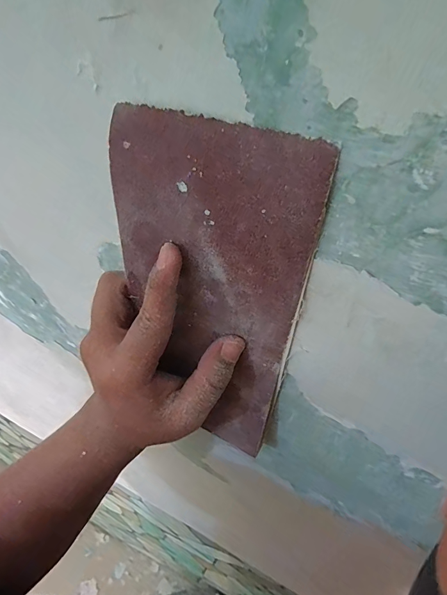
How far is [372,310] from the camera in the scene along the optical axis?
0.590 feet

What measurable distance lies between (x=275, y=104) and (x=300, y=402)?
193mm

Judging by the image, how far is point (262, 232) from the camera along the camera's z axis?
167 mm

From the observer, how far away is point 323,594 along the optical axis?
0.717 m

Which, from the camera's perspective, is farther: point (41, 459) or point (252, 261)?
point (41, 459)

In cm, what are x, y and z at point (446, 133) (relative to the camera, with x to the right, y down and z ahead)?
(7.1, -5.2, 11.7)

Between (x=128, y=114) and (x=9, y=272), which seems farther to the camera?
(x=9, y=272)

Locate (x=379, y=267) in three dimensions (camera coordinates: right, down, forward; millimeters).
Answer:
(69, -13, 163)

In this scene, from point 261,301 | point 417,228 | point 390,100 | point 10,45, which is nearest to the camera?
point 390,100

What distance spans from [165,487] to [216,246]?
78.7 cm

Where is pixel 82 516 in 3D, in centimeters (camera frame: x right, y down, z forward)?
(-12.5, 19.4, 32.4)

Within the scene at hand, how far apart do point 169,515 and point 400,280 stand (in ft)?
2.802

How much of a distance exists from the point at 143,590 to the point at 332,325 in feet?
5.735

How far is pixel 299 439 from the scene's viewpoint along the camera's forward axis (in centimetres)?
29.4

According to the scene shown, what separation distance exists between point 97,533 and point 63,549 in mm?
1531

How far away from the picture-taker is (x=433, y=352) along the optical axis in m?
0.178

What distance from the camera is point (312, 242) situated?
6.49 inches

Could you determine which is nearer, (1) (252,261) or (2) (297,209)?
(2) (297,209)

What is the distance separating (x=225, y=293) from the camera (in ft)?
0.674

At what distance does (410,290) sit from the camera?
0.164m

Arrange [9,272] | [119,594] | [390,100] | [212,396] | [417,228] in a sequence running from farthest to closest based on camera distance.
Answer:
[119,594] → [9,272] → [212,396] → [417,228] → [390,100]

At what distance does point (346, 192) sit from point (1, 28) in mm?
280

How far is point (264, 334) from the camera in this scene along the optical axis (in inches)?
8.69
